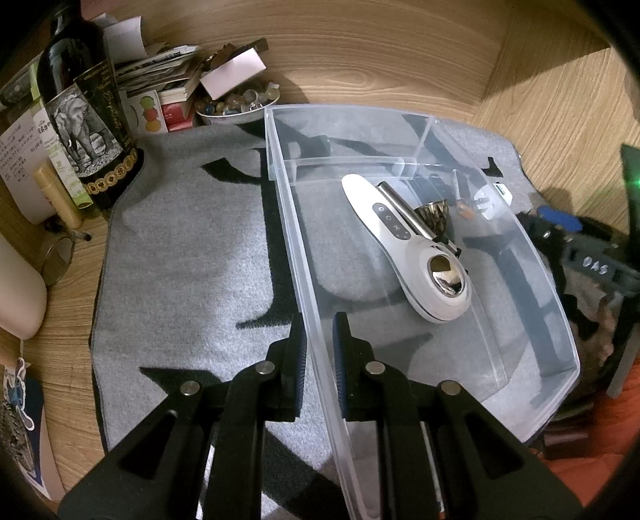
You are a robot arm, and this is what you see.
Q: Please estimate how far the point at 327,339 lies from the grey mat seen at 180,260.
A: 124mm
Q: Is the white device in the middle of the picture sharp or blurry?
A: Fairly sharp
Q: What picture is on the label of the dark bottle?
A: The label shows an elephant in black and white.
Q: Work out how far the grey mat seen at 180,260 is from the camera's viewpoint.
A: 168mm
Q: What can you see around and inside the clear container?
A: White handheld device, metal piece, grey cloth, dark bottle, papers, small bowl, black grippers
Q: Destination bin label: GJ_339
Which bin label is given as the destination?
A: The destination bin label is GJ_339.
